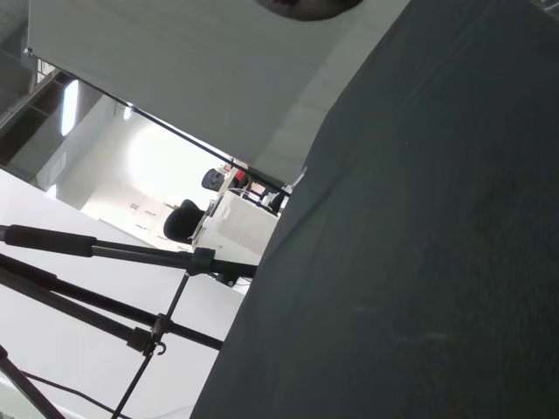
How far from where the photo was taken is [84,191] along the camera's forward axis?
6315mm

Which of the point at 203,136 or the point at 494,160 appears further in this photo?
the point at 203,136

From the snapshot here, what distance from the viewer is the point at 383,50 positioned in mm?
719

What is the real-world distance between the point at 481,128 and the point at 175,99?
2016 mm

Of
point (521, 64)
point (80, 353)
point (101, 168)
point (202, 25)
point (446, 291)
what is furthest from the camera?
point (101, 168)

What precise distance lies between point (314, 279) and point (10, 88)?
6144mm

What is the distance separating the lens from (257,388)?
425mm

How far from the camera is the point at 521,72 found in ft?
0.915

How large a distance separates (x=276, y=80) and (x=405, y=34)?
1392 mm

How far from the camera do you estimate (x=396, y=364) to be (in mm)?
240

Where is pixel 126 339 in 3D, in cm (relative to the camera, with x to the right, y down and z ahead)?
(-24.4, 20.3, 84.2)

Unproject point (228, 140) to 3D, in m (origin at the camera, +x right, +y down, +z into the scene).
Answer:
(-0.233, -0.307, 2.324)

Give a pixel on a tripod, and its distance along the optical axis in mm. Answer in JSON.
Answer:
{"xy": [122, 308], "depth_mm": 991}

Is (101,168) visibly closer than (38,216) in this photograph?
No

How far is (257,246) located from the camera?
2.610 meters

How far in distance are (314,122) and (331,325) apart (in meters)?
1.816

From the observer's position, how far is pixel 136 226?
632.1 centimetres

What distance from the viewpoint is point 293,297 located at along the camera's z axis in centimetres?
47.0
